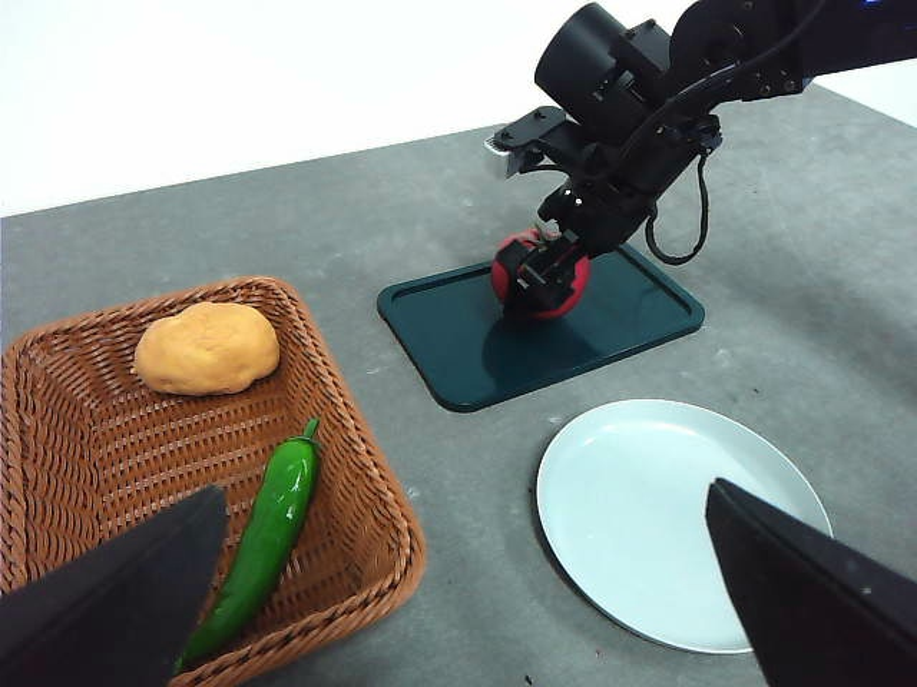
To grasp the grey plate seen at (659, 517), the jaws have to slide right.
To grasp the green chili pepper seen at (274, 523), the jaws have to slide left.
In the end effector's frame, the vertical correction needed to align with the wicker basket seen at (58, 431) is 0.13 meters down.
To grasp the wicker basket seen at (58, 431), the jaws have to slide left.
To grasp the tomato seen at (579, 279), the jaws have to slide right.
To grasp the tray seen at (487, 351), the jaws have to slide right.
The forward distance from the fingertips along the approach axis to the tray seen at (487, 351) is 0.40 meters.
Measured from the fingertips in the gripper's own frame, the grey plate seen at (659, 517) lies 0.12 meters right, 0.19 meters down and 0.26 meters forward.
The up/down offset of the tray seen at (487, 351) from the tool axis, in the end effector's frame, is 0.12 meters down.
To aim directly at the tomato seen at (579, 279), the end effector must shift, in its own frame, down.
